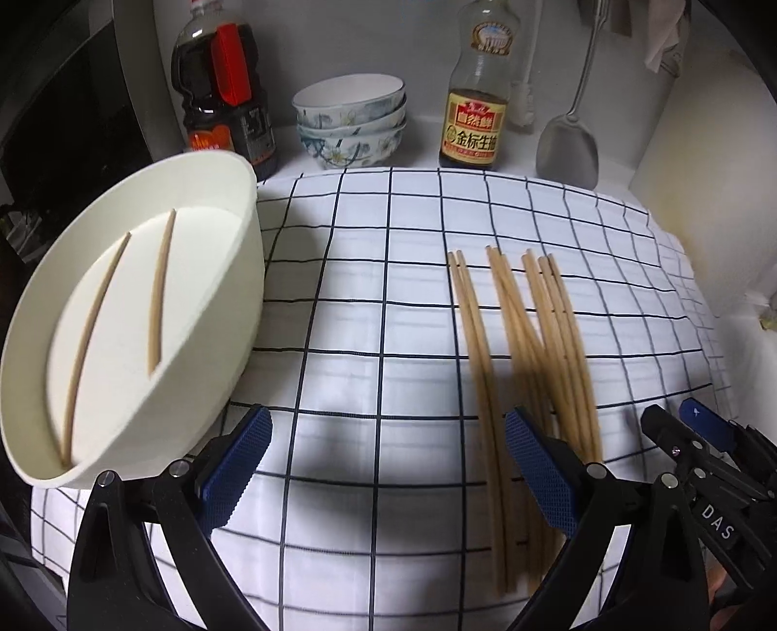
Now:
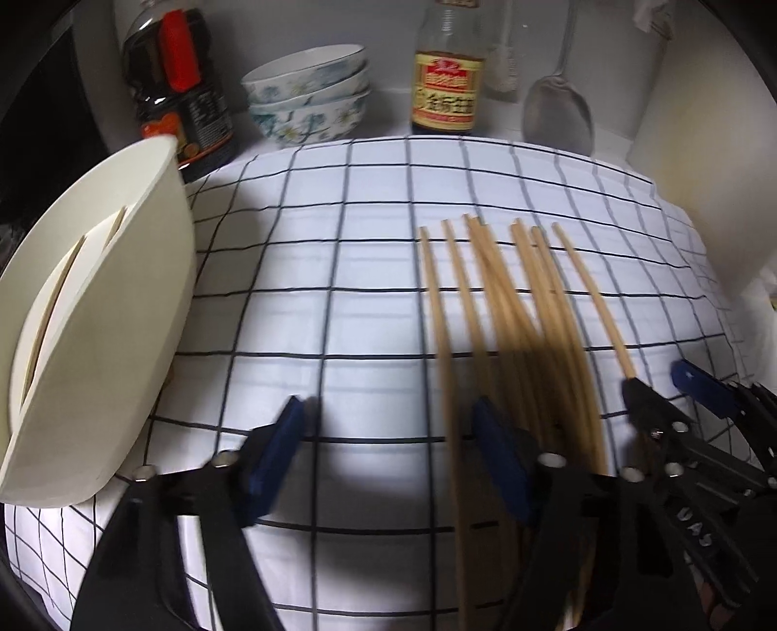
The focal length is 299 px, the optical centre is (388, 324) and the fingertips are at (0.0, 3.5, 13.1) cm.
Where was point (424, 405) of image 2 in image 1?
[458, 393]
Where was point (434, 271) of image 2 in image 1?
[463, 291]
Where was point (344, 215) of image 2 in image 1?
[388, 239]
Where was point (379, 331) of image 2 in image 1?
[423, 337]
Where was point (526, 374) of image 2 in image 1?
[532, 376]
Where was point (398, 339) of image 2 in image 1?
[438, 344]
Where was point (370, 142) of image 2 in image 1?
[407, 172]
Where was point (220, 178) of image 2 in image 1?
[270, 191]
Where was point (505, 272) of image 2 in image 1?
[518, 294]
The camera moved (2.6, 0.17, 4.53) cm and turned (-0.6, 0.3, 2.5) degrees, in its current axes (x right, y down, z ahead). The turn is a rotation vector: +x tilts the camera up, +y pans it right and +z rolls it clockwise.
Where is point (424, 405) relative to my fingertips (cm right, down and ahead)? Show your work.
In image 1: (458, 393)
Lens distortion: small
With the camera's turn undone = (458, 393) rotated by (0.6, -0.3, -2.5) degrees = (459, 387)
Parallax in x = 459 - 424 = 35 px
Pixels from centre = 459 - 388 = 71 px
Depth = (focal length * move right - pixels from centre * move ahead) / parallax = (299 * 2.6 - 71 * 4.53) / 35 = (777.4 - 321.63) / 35 = 455.77 / 35 = 13.0 cm
Right of the camera = (x - centre x) * depth / focal length = (424 - 388) * 13.0 / 299 = 1.6 cm
Down from the camera = (y - centre y) * depth / focal length = (405 - 324) * 13.0 / 299 = 3.5 cm
From the fingertips = (right, down, depth) - fingertips = (1.6, 3.5, 13.0) - (0.0, 3.5, 13.1) = (1.6, 0.0, -0.1) cm
Between the fingers? yes
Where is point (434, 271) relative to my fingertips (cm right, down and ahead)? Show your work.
In image 1: (463, 291)
Lens distortion: small
With the camera's turn undone = (463, 291) rotated by (0.6, -0.3, -2.5) degrees = (460, 285)
Parallax in x = 460 - 434 = 26 px
Pixels from centre = 460 - 388 = 72 px
Depth = (focal length * move right - pixels from centre * move ahead) / parallax = (299 * 2.6 - 72 * 4.53) / 26 = (777.4 - 326.16) / 26 = 451.24 / 26 = 17.4 cm
Right of the camera = (x - centre x) * depth / focal length = (434 - 388) * 17.4 / 299 = 2.7 cm
Down from the camera = (y - centre y) * depth / focal length = (271 - 324) * 17.4 / 299 = -3.1 cm
From the fingertips = (right, down, depth) - fingertips = (2.7, -3.1, 17.4) - (0.0, 3.5, 13.1) = (2.7, -6.6, 4.3) cm
Between the fingers? no
